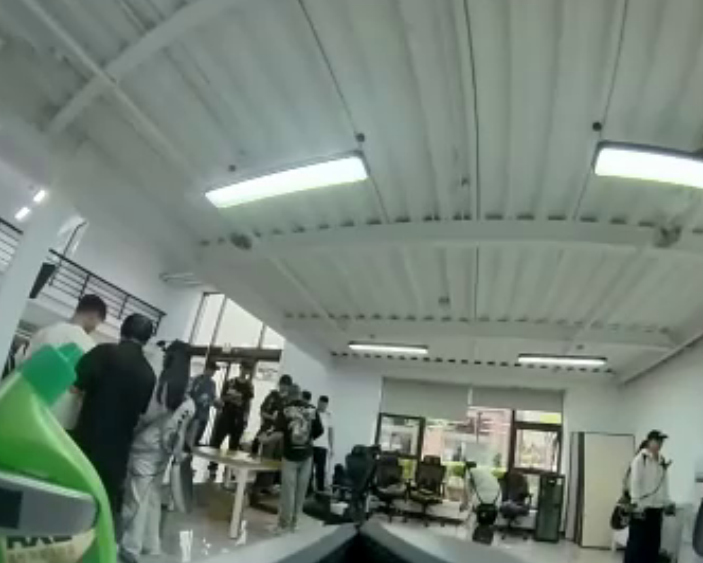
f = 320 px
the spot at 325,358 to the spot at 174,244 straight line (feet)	10.8
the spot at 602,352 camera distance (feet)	12.6
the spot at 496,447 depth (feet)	13.7
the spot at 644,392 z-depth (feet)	11.4
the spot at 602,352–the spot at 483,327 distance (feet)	6.4
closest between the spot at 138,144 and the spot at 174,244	spot at 138,144
